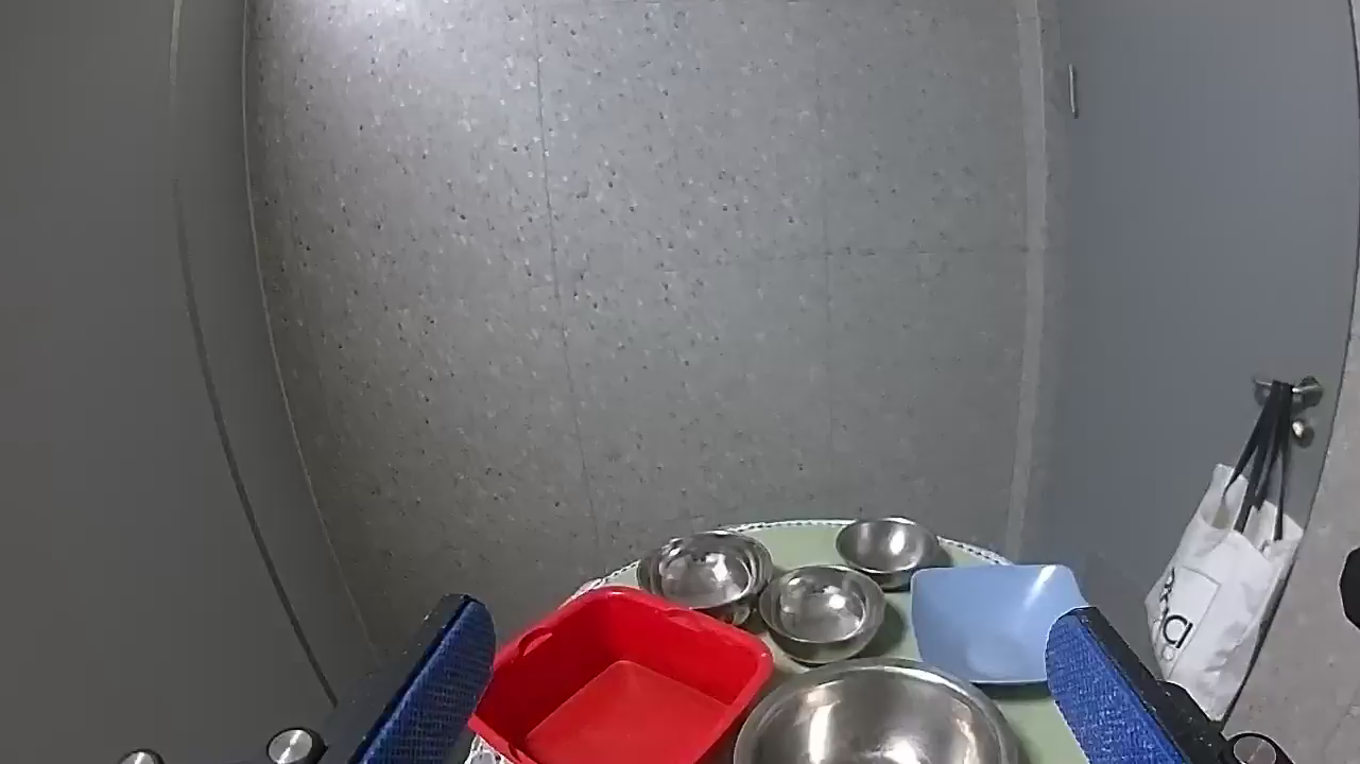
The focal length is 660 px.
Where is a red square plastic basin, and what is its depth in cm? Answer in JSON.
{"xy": [656, 671], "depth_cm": 90.3}
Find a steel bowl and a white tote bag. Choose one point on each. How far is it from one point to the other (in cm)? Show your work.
Steel bowl: at (821, 613), depth ≈ 96.8 cm
White tote bag: at (1210, 604), depth ≈ 113.8 cm
Difference across the image ≈ 87.7 cm
Depth difference = 113.8 − 96.8 = 17.0 cm
Straight-line distance = √(difference across the image² + depth difference²) = √(87.7² + 17.0²) = 89.3 cm
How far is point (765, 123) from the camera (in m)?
1.65
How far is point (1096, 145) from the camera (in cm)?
143.5
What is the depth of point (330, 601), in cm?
157.1
